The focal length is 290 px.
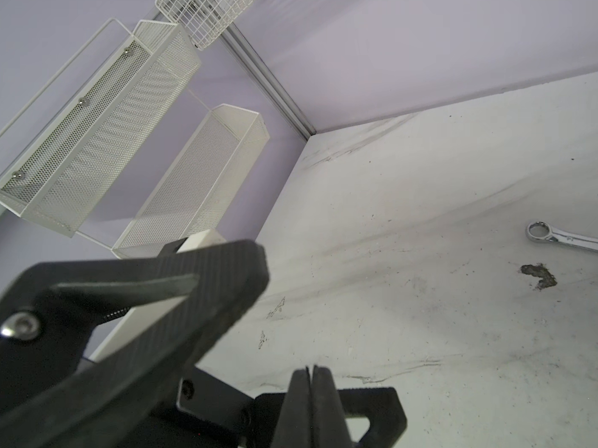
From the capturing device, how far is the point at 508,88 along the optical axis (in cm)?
43.1

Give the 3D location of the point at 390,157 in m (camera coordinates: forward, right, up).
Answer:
(0.517, 0.168, 0.114)

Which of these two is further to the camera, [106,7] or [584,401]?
[106,7]

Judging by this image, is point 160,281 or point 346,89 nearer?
point 160,281

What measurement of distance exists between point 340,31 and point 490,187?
365 millimetres

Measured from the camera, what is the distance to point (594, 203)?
0.28m

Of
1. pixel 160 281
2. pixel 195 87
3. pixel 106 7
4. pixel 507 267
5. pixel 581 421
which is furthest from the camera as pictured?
pixel 195 87

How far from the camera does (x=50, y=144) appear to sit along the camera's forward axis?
0.46m

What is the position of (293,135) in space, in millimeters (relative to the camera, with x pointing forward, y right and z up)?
(779, -15, 227)

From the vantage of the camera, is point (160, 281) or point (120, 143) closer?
point (160, 281)

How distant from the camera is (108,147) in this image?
0.40 m

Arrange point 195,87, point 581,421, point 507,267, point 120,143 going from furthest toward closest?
point 195,87 > point 120,143 > point 507,267 > point 581,421

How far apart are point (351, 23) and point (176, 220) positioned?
0.47 m

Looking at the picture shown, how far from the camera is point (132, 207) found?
1.773 feet

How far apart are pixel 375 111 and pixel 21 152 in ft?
2.05

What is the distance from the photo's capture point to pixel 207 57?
61.8 cm

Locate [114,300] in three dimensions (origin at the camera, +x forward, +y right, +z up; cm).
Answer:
(8.0, -5.0, -1.9)

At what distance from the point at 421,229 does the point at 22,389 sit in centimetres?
40.7

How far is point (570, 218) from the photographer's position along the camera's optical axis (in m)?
0.29

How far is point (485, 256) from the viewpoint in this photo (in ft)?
1.07

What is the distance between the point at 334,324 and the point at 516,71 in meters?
0.45

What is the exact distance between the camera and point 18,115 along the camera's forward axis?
435mm

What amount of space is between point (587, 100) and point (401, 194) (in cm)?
24.2
